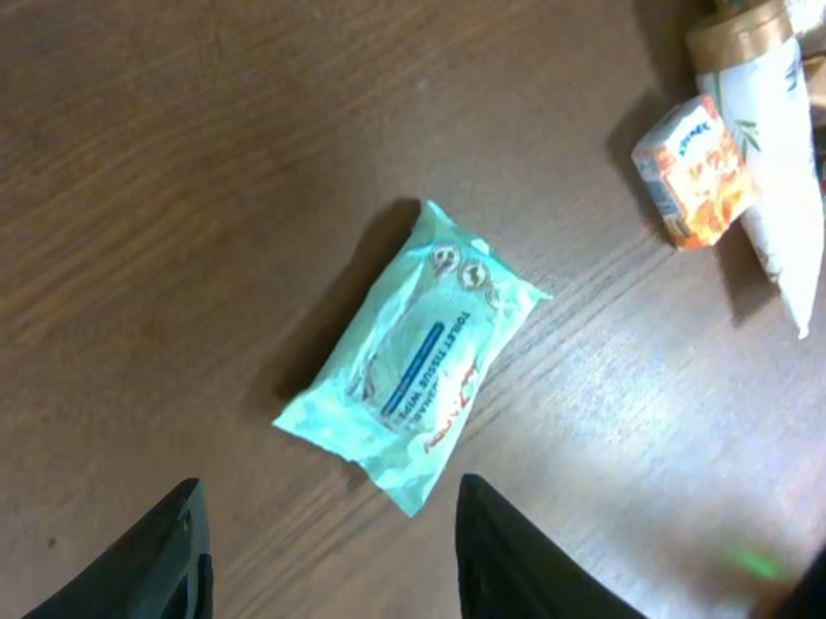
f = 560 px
The separation between the fingertips and the packet near column 381, row 411 measures 0.159 m.
